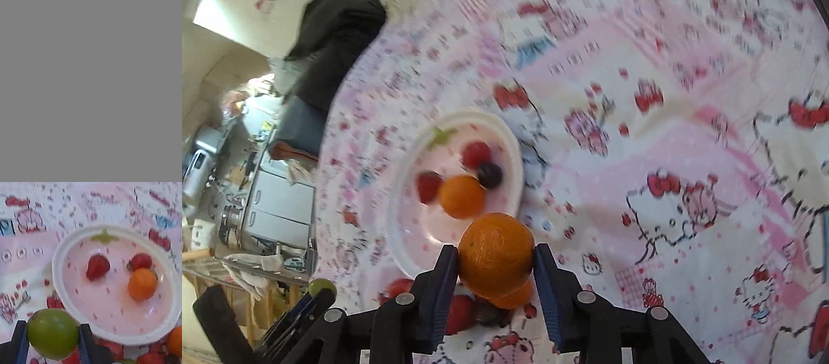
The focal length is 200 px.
<question>Is it the case that the pink-speckled white plate at (120, 338) is closer to the camera than the green fruit at (53, 338)?</question>
<answer>no</answer>
<question>In terms of distance to the camera, which is greater: point (66, 278) or point (161, 362)?</question>
<answer>Measured from the camera, the farther of point (66, 278) and point (161, 362) is point (66, 278).</answer>
<question>How distant is point (37, 331) from the pink-speckled white plate at (120, 338) (cm)?</question>
<answer>The segment joining the pink-speckled white plate at (120, 338) and point (37, 331) has a length of 13.9 cm.</answer>
<question>Under 70 cm from the camera, point (117, 264)?</question>
<answer>yes</answer>
<question>Compute the depth of point (146, 223) in camera coordinates. Give it in cm.</question>
<answer>Point (146, 223) has a depth from the camera of 35.6 cm.</answer>
